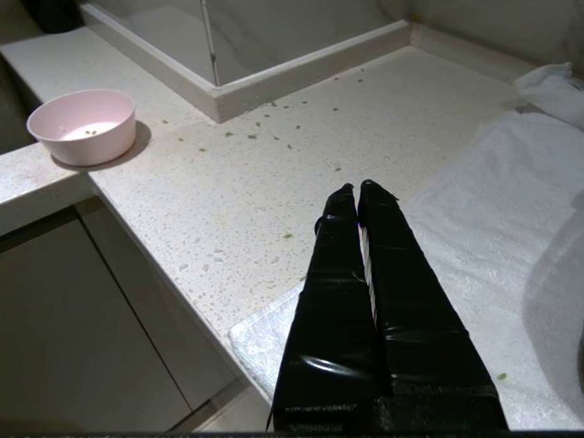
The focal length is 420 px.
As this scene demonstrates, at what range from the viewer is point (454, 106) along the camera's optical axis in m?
0.570

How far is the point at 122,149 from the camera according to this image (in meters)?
0.510

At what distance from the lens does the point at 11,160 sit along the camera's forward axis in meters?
0.520

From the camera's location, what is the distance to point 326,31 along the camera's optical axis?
0.614 metres

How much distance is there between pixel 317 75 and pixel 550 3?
1.102ft

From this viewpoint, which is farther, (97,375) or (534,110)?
(97,375)

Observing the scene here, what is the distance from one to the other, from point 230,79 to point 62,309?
0.390m

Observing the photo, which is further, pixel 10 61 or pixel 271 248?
pixel 10 61

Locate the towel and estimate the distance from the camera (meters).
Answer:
(495, 228), 0.396 meters

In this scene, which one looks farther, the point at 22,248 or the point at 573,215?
the point at 22,248

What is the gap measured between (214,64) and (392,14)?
34.2 centimetres

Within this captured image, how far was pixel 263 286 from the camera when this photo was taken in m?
0.372

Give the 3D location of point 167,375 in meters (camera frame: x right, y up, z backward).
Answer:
(-0.240, -0.304, -0.838)

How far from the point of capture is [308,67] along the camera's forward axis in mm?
614

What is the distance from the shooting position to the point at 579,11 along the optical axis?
1.672 feet

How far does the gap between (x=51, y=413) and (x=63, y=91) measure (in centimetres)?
50.2

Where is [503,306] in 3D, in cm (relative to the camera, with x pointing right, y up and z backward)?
(17.8, -7.4, -33.6)

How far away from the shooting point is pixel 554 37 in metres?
0.549
